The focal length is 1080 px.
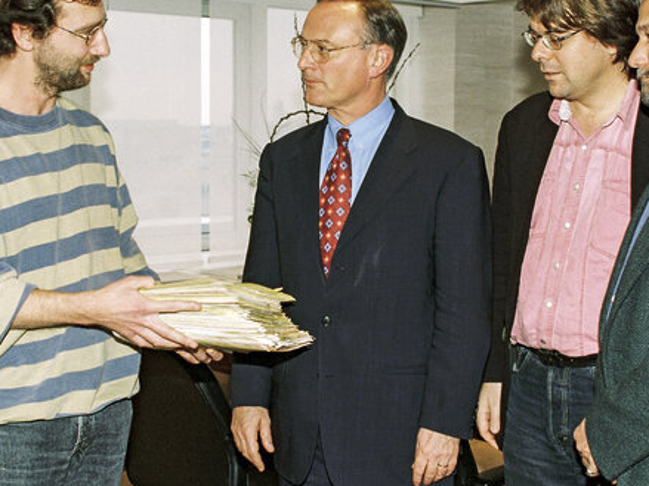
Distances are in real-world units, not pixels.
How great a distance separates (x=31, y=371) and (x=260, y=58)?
4.16 metres

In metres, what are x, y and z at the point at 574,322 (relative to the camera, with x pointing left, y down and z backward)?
(-0.55, 0.17, -2.35)

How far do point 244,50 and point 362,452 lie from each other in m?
4.03

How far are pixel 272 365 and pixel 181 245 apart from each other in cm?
334

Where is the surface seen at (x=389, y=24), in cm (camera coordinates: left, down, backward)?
(-15, -52, -254)

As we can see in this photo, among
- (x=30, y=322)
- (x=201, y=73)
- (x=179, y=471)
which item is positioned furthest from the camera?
(x=201, y=73)

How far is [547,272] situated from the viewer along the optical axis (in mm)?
2431

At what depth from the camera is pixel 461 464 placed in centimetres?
289

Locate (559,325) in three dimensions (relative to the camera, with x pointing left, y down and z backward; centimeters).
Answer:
(-52, 18, -236)

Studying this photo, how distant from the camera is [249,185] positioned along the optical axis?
6026 millimetres

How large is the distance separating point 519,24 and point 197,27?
2.06 m

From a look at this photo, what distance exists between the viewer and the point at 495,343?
257cm

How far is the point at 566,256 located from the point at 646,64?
51cm

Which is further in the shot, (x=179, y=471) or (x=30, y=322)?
(x=179, y=471)

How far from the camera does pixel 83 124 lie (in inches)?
94.9

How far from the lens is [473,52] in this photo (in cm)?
664

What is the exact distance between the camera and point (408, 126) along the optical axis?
8.24ft

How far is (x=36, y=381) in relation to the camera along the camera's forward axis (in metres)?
2.16

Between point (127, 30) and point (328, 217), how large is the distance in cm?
337

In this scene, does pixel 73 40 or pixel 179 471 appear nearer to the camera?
pixel 73 40

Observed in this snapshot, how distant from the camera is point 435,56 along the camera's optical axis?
668 centimetres

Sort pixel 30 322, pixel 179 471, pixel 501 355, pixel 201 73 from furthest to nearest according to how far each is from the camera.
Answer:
pixel 201 73 > pixel 179 471 > pixel 501 355 > pixel 30 322
